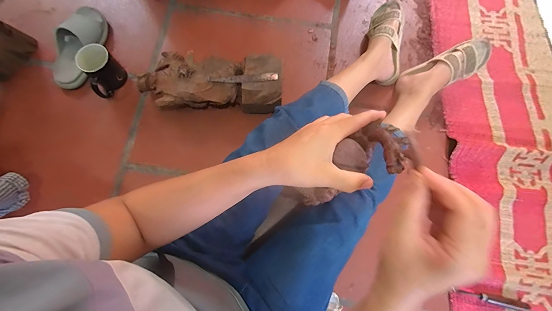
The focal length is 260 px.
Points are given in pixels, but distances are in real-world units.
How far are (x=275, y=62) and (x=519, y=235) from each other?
30.05 inches

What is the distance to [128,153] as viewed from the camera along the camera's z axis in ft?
2.274

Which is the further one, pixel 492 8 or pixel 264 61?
pixel 492 8

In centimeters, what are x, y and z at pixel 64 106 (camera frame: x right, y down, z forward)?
(-57.8, -13.5, 70.7)

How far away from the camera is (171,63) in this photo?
0.666 m

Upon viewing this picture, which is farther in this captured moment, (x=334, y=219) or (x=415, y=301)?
(x=334, y=219)

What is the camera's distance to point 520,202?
67.0 centimetres

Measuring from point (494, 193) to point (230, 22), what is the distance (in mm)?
883

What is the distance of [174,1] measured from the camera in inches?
31.90

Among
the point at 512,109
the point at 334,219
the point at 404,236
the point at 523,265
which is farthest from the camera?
the point at 512,109

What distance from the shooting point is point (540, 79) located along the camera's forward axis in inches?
29.14

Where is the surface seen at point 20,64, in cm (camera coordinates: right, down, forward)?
(-73.8, -26.2, 74.5)

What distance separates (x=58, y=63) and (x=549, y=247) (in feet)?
4.622

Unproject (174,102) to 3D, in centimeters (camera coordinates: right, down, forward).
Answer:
(-25.7, -13.5, 65.5)

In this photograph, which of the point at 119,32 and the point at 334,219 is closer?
the point at 334,219

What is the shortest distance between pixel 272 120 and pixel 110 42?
1.936 ft

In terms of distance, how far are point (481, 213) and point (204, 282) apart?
0.367 metres

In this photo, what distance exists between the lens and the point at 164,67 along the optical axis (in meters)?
0.668

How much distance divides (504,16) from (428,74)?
1.361 feet

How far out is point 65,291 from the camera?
0.188 meters

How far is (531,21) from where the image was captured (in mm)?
798

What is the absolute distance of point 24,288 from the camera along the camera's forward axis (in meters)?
0.172

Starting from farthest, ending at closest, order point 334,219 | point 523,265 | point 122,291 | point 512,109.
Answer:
point 512,109 > point 523,265 > point 334,219 > point 122,291
